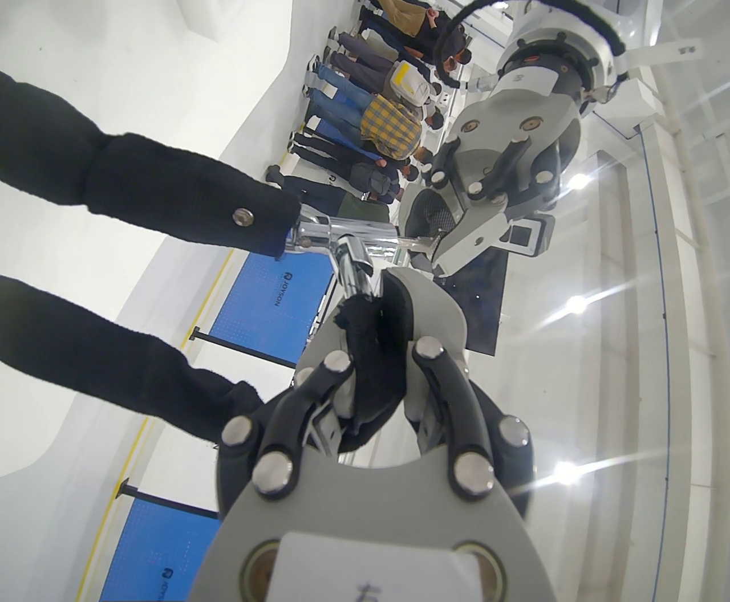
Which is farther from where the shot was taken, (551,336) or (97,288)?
(551,336)

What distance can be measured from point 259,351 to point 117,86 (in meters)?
2.786

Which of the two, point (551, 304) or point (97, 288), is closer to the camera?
point (97, 288)

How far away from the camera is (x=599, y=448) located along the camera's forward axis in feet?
7.143

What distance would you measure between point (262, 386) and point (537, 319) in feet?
10.464

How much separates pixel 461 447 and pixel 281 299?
310.2cm

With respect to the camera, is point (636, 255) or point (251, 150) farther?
point (636, 255)

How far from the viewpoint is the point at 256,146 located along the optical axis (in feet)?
7.729

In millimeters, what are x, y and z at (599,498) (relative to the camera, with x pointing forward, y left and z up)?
(2001, -1704, -1643)

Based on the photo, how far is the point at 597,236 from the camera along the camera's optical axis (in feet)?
10.228

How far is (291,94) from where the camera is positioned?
2628 mm

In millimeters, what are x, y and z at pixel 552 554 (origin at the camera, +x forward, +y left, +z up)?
(2033, -1379, -2154)

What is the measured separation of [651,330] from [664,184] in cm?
154.1

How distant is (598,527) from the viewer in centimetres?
190.7

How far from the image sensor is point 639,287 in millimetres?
2497

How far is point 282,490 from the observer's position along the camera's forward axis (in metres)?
0.053

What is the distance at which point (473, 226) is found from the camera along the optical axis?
0.143 meters
